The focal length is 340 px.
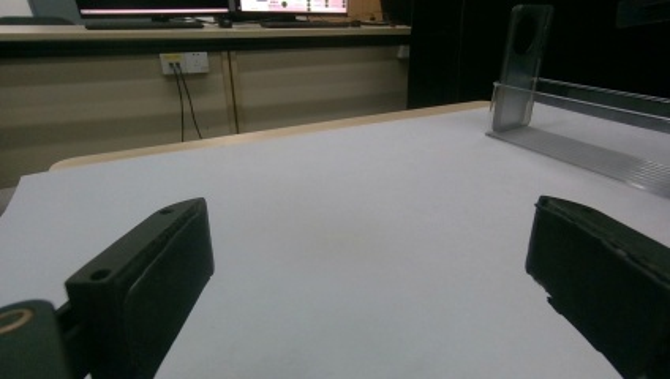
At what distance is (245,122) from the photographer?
1.529 meters

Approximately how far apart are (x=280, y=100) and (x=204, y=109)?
34.0 centimetres

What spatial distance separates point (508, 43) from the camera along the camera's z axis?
42.4cm

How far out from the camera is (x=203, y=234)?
3.44 inches

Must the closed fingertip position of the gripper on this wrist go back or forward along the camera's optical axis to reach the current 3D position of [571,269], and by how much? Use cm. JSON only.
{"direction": "back", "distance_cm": 3.3}

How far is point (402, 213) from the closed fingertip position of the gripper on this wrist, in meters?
0.186

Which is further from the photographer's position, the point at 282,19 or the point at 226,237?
the point at 282,19

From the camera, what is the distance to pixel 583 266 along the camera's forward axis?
0.076 m

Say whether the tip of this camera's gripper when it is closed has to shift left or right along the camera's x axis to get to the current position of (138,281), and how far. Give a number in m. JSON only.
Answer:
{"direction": "left", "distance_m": 0.046}

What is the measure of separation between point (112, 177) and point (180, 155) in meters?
0.074

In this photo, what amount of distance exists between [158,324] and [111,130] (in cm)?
145.0

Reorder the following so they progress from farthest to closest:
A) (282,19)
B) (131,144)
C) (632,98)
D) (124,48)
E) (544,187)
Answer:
(282,19), (131,144), (124,48), (632,98), (544,187)

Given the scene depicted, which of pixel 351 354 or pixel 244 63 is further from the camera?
pixel 244 63

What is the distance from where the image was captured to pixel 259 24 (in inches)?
62.40

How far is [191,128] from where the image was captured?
141.1 cm

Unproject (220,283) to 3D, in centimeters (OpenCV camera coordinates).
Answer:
(-7.1, 5.9, 21.4)

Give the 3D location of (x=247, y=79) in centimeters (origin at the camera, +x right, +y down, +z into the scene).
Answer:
(-36.8, -46.6, 145.4)

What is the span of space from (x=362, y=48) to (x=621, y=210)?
1526 millimetres

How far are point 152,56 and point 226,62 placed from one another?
0.882 ft

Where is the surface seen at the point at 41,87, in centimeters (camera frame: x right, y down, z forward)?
(-95.2, -33.1, 110.6)

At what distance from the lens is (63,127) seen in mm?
1180

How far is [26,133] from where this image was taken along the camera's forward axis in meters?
1.133

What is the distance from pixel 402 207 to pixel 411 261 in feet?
0.234

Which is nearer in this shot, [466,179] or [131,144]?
[466,179]

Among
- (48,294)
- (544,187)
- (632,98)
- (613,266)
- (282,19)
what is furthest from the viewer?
(282,19)

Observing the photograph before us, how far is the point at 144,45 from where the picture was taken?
1183 mm

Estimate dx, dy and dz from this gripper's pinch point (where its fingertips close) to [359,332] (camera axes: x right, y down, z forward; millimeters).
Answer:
(3, 71, 73)
